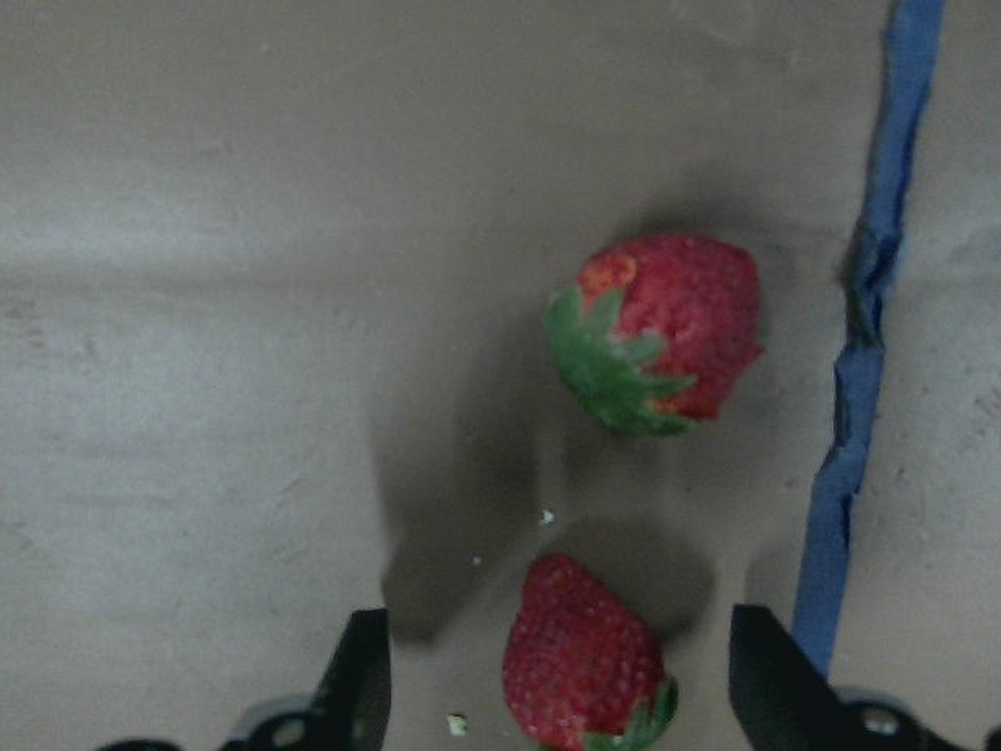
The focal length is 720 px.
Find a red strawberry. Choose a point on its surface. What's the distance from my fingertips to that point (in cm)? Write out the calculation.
Where the fingertips would meet: at (559, 642), depth ≈ 16.0 cm
Red strawberry: at (654, 327), depth ≈ 10.5 cm
Forward = object depth - fingertip depth = 10.5 - 16.0 = -5.5 cm
Right of the fingertips ≈ 1.0 cm
Down from the fingertips ≈ -6.6 cm
Total distance = √(forward² + right² + down²) = √((-5.5)² + 1.0² + (-6.6)²) = 8.6 cm
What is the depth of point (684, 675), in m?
0.160
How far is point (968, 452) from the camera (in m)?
0.144
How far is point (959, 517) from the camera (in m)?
0.149
